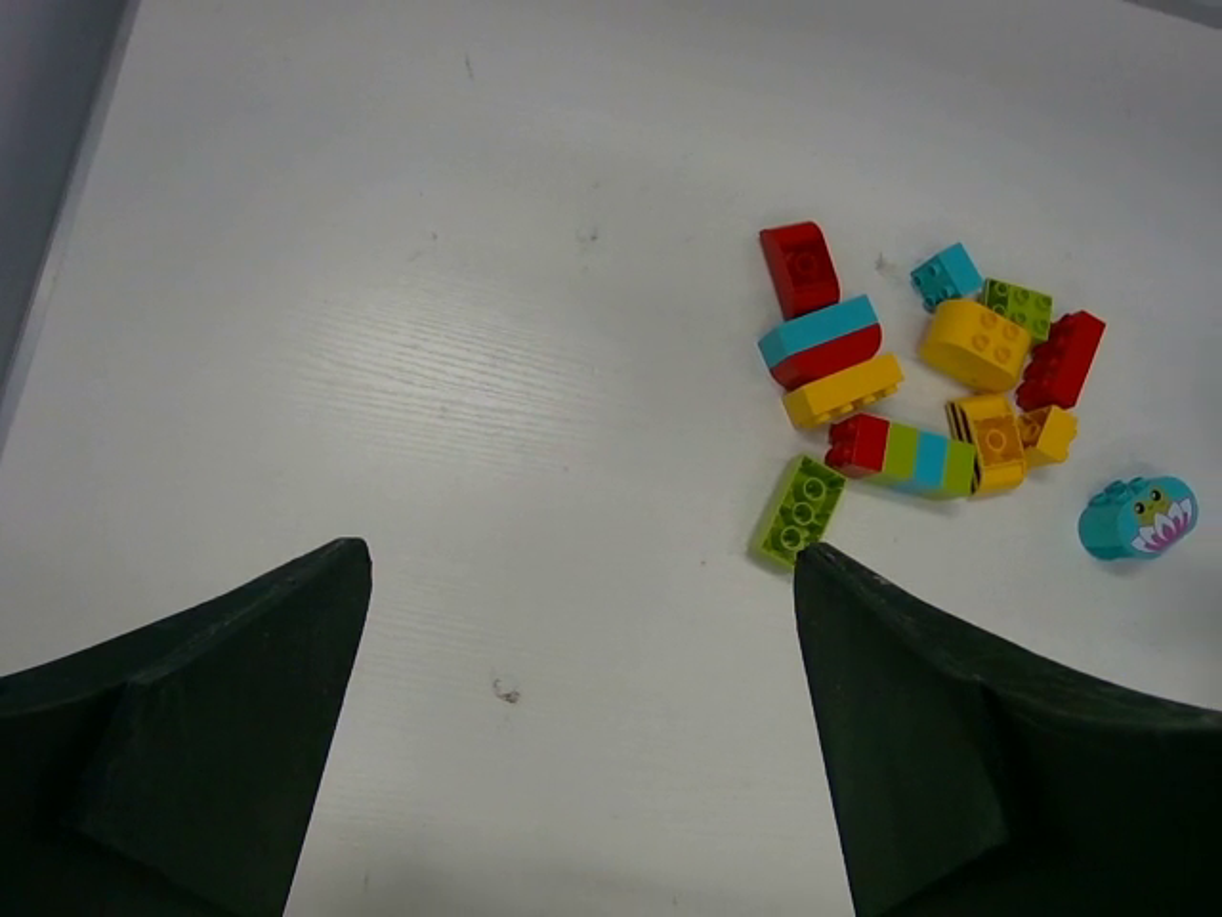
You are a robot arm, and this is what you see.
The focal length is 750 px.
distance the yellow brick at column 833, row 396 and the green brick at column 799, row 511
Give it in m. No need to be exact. 0.07 m
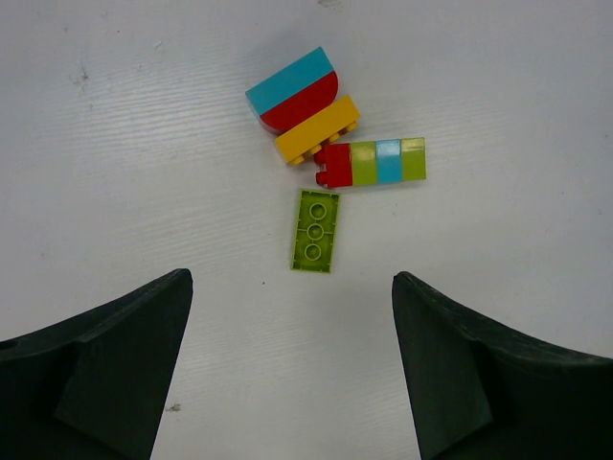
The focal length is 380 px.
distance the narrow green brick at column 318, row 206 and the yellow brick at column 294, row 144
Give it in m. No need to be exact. 0.05 m
